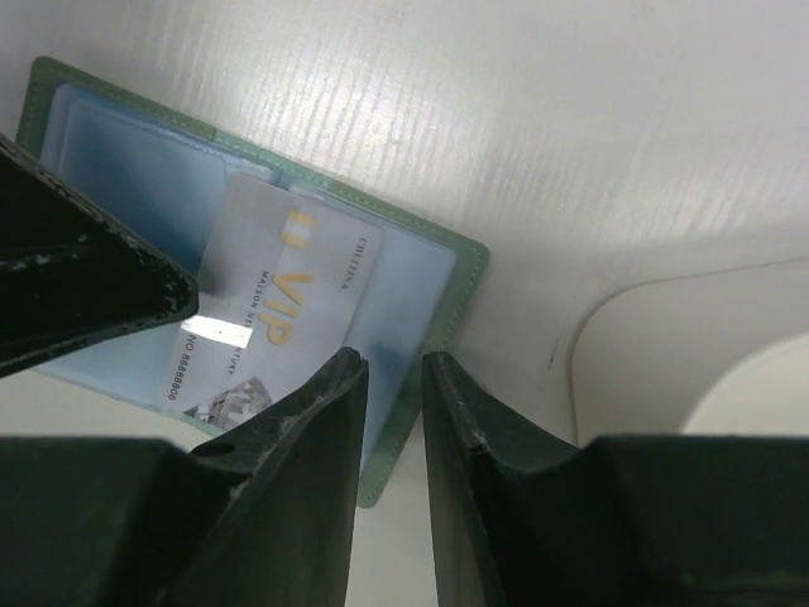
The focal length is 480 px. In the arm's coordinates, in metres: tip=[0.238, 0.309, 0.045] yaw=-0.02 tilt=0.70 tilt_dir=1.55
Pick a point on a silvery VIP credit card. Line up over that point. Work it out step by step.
Silvery VIP credit card: pixel (287, 259)
Where the gripper would land: (402, 345)
Error right in the picture ≈ -0.038 m
Error up in the picture ≈ 0.030 m
Picture right, in the arm's axes = (cos(yaw), sin(yaw)) = (cos(-0.02), sin(-0.02)) = (1.000, -0.020)
Picture up, in the arm's axes = (-sin(yaw), cos(yaw)) = (0.020, 1.000)
Move = error right * picture right + error up * picture up = -0.038 * (1.000, -0.020) + 0.030 * (0.020, 1.000) = (-0.037, 0.031) m
New position = tip + move = (0.238, 0.309) + (-0.037, 0.031) = (0.201, 0.340) m
Distance to move = sqrt((-0.037)^2 + 0.031^2) = 0.048 m
Lined up before the move (within 0.02 m)? 0.048 >= 0.02, so no
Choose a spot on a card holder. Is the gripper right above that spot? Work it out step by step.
Card holder: pixel (153, 165)
Where the gripper would land: (402, 345)
Error right in the picture ≈ -0.081 m
Error up in the picture ≈ 0.061 m
Picture right, in the arm's axes = (cos(yaw), sin(yaw)) = (cos(-0.02), sin(-0.02)) = (1.000, -0.020)
Picture up, in the arm's axes = (-sin(yaw), cos(yaw)) = (0.020, 1.000)
Move = error right * picture right + error up * picture up = -0.081 * (1.000, -0.020) + 0.061 * (0.020, 1.000) = (-0.080, 0.063) m
New position = tip + move = (0.238, 0.309) + (-0.080, 0.063) = (0.158, 0.372) m
Distance to move = sqrt((-0.080)^2 + 0.063^2) = 0.102 m
Lined up (within 0.02 m)? 0.102 >= 0.02, so no
